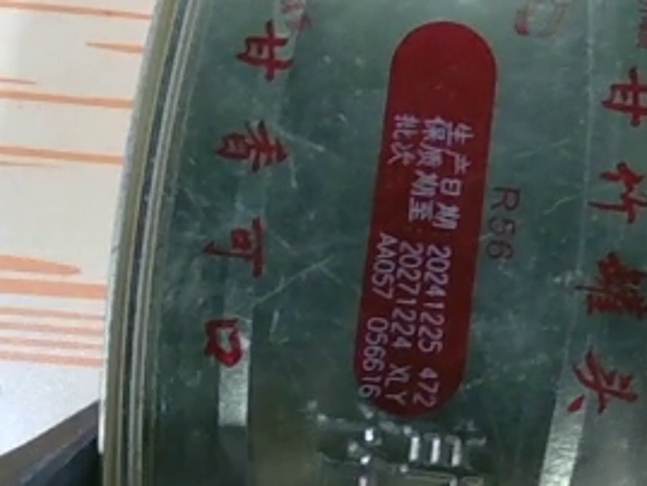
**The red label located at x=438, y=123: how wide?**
13 mm

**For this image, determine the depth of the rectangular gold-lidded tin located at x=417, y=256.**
112 mm

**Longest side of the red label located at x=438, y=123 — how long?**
47 mm

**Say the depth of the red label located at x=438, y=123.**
113 mm

